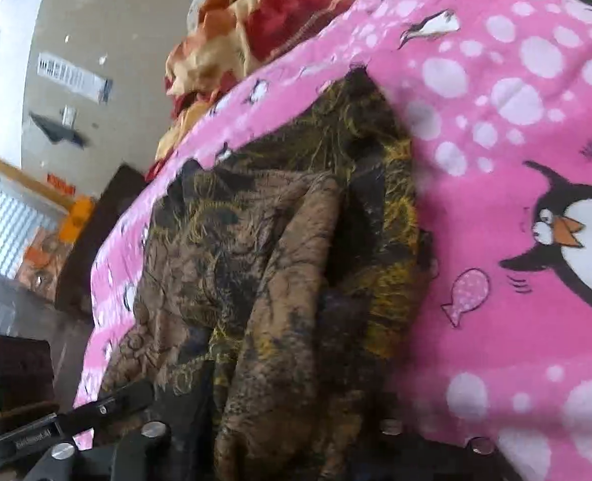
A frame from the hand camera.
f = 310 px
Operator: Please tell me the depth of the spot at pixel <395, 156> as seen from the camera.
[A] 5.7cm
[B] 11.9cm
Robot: [B] 11.9cm
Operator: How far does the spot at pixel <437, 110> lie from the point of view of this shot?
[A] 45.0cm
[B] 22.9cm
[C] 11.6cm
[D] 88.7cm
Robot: [C] 11.6cm
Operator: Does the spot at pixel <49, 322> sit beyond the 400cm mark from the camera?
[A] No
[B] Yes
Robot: [A] No
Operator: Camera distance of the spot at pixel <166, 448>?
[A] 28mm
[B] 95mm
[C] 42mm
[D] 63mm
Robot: [D] 63mm
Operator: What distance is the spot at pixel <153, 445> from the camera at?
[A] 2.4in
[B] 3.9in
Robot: [A] 2.4in
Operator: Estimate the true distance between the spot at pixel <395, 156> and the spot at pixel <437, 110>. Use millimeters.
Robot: 31mm
